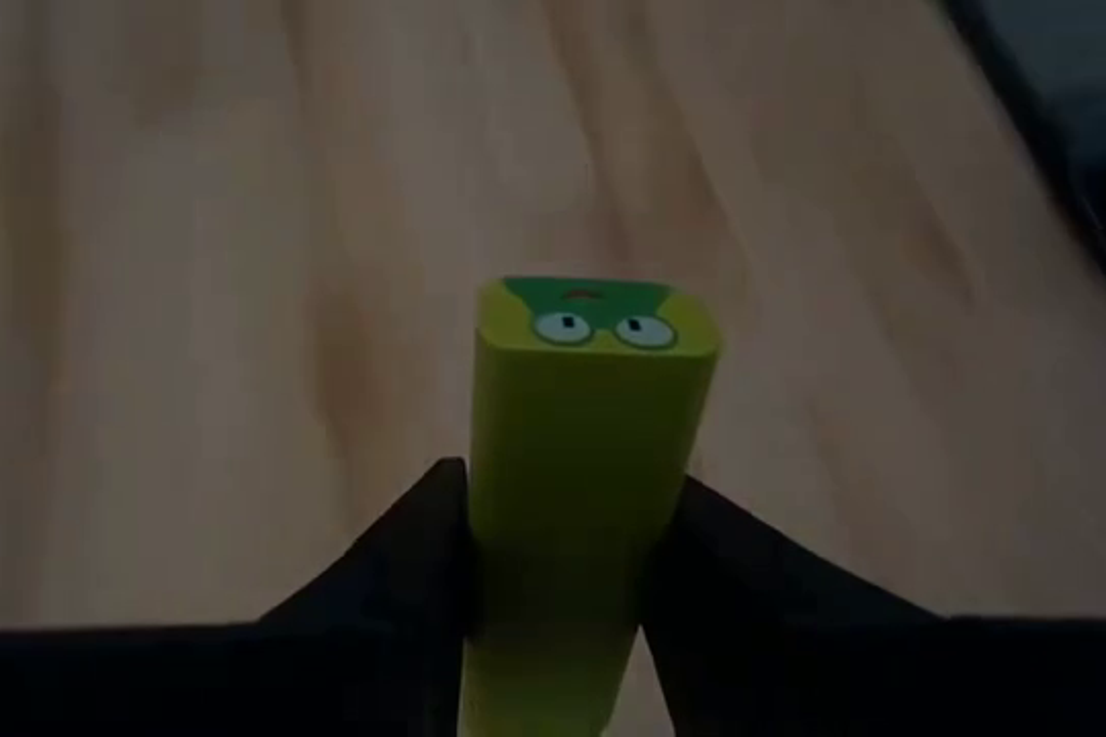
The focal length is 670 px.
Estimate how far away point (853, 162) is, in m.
0.309
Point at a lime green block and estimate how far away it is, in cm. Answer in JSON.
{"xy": [597, 349], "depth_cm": 6.5}
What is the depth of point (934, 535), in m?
0.245
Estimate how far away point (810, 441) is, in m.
0.259
